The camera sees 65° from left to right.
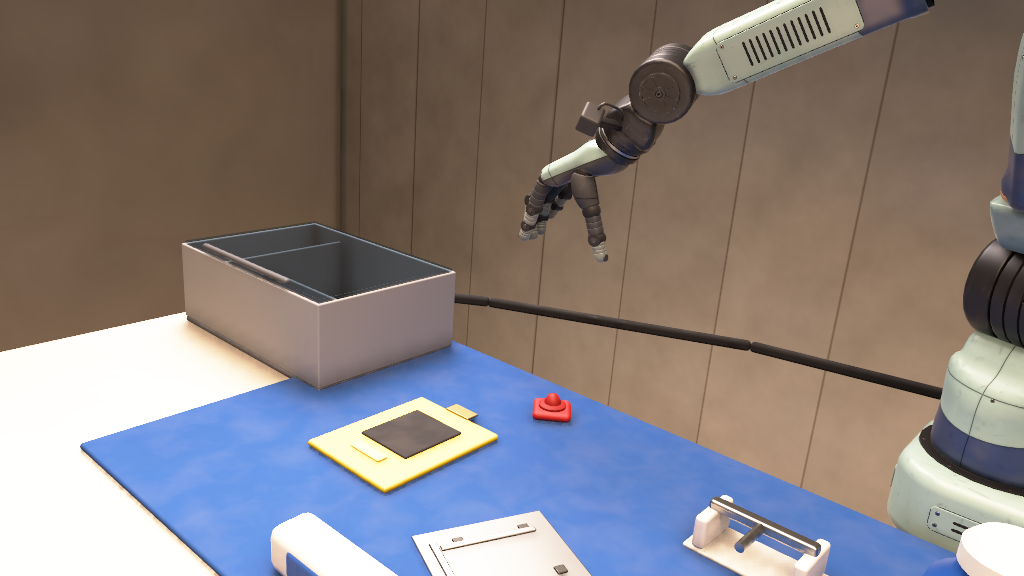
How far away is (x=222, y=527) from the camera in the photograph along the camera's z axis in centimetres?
77.2

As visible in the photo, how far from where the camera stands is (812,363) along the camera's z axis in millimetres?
1215

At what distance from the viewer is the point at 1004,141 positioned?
1.603 metres

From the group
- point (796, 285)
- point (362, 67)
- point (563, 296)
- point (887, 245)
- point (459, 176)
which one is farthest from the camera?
point (362, 67)

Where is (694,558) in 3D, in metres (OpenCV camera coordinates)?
(0.178, 0.264, 0.779)

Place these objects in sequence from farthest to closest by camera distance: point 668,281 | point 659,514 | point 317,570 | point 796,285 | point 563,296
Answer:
1. point 563,296
2. point 668,281
3. point 796,285
4. point 659,514
5. point 317,570

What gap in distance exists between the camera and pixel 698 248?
2104mm

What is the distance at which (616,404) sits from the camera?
238.4 cm

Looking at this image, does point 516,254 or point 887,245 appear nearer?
point 887,245

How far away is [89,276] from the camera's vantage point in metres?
2.461

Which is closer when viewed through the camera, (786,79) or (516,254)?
(786,79)

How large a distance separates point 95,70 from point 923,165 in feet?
7.251

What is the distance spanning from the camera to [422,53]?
2.651m

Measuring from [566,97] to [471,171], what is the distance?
45.3 cm

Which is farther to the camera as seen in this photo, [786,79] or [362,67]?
[362,67]

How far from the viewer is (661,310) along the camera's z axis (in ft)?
7.273

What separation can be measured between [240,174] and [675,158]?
151.6cm

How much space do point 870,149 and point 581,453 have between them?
3.923 ft

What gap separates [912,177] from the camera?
1.728 metres

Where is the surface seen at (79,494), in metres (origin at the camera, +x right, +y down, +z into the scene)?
(-0.444, 0.212, 0.820)

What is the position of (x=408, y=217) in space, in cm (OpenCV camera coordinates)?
(-36.9, -25.2, 285.2)

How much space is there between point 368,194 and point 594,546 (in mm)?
2356

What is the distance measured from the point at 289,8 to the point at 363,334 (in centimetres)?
200.4
